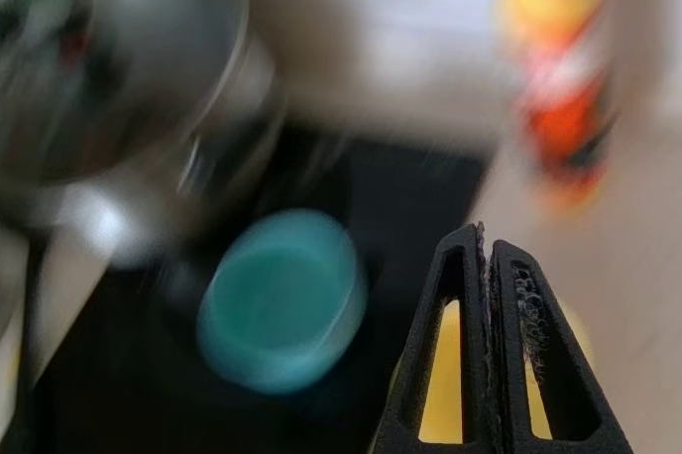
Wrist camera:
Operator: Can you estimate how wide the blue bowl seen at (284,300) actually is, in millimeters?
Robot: 119mm.
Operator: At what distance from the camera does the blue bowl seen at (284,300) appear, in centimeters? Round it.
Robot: 49cm.
